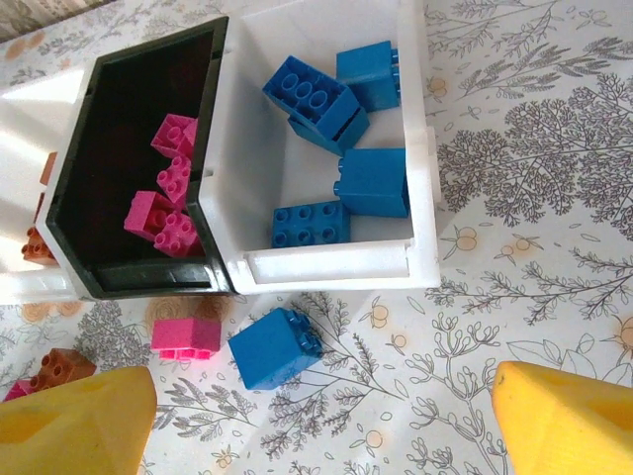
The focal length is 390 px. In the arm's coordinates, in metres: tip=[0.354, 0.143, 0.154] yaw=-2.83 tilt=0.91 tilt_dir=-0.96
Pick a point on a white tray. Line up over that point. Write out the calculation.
White tray: at (325, 266)
Where the gripper would land: (413, 396)
Offset right in the image: about -0.033 m
Offset up in the image: about 0.066 m
Image right, in the arm's axes = (cos(yaw), sin(yaw)) = (cos(-2.83), sin(-2.83)) = (-0.952, -0.307)
Image up, in the arm's axes = (-sin(yaw), cos(yaw)) = (0.307, -0.952)
Move = offset right * image right + offset up * image up = -0.033 * (-0.952, -0.307) + 0.066 * (0.307, -0.952) = (0.052, -0.053) m
New position = tip + move = (0.354, 0.143) + (0.052, -0.053) = (0.406, 0.090) m
Length of the move = sqrt(0.052^2 + (-0.053)^2) = 0.074 m
Already lined up (within 0.02 m)? 0.074 >= 0.02, so no
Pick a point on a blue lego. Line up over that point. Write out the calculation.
Blue lego: at (275, 345)
Where the gripper would land: (413, 396)
Offset right in the image: about -0.068 m
Offset up in the image: about 0.027 m
Image right, in the arm's axes = (cos(yaw), sin(yaw)) = (cos(-2.83), sin(-2.83)) = (-0.952, -0.307)
Image up, in the arm's axes = (-sin(yaw), cos(yaw)) = (0.307, -0.952)
Move = offset right * image right + offset up * image up = -0.068 * (-0.952, -0.307) + 0.027 * (0.307, -0.952) = (0.073, -0.005) m
New position = tip + move = (0.354, 0.143) + (0.073, -0.005) = (0.427, 0.138) m
Length of the move = sqrt(0.073^2 + (-0.005)^2) = 0.073 m
Already lined up (within 0.02 m)? 0.073 >= 0.02, so no
